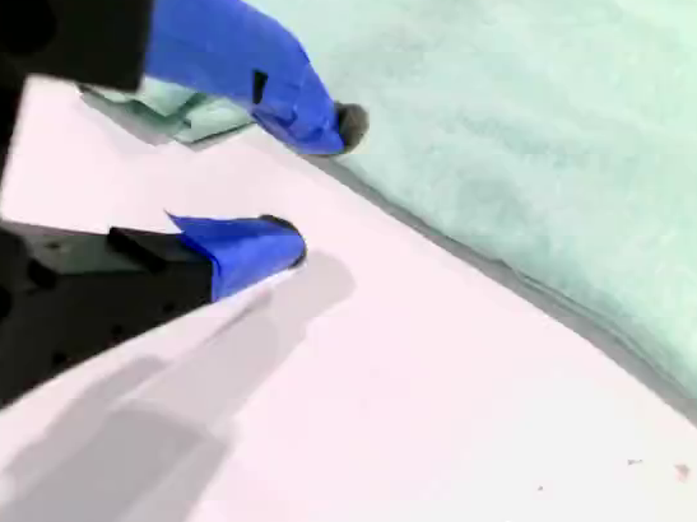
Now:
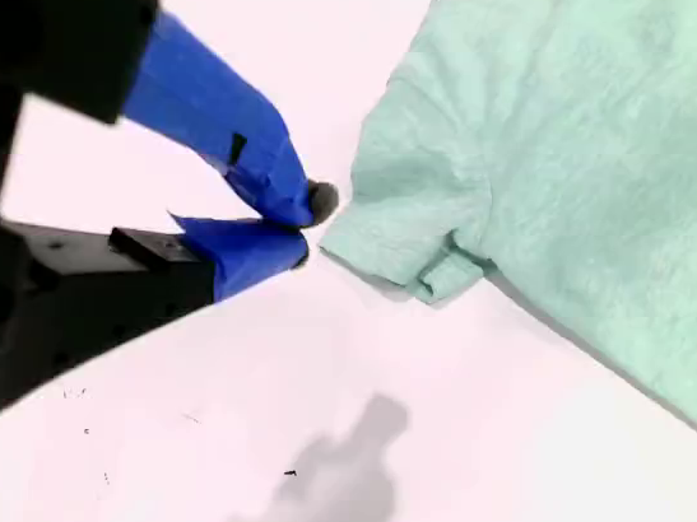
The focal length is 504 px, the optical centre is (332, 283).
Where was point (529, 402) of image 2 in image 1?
[308, 185]
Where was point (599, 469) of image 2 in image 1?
[353, 220]
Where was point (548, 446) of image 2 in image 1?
[316, 212]
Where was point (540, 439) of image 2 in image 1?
[311, 208]
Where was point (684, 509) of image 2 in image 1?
[414, 236]
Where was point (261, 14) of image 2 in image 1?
out of view
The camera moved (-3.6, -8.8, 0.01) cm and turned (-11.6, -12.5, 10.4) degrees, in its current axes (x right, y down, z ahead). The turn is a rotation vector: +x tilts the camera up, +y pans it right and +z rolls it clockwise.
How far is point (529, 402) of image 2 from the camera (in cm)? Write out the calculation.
Same point in image 1: (308, 185)
Lens distortion: small
Without the rotation = (308, 185) rotated by (11.6, 12.5, -10.4) degrees = (392, 68)
Parallax in y = 68 − 402 = -334 px
Pixels from centre = 68 − 283 = -215 px
Depth = (focal length × move down − pixels from centre × move ahead) ÷ parallax = (504 × (-8.8) − (-215) × 0.01) ÷ (-334) = (-4435.2 − (-2.15)) ÷ (-334) = -4433.05 ÷ (-334) = 13.3 cm
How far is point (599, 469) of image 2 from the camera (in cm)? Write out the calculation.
Same point in image 1: (353, 220)
Lens distortion: small
Without the rotation = (353, 220) rotated by (11.6, 12.5, -10.4) degrees = (447, 95)
Parallax in y = 95 − 469 = -374 px
Pixels from centre = 95 − 283 = -188 px
Depth = (focal length × move down − pixels from centre × move ahead) ÷ parallax = (504 × (-8.8) − (-188) × 0.01) ÷ (-374) = (-4435.2 − (-1.88)) ÷ (-374) = -4433.32 ÷ (-374) = 11.9 cm
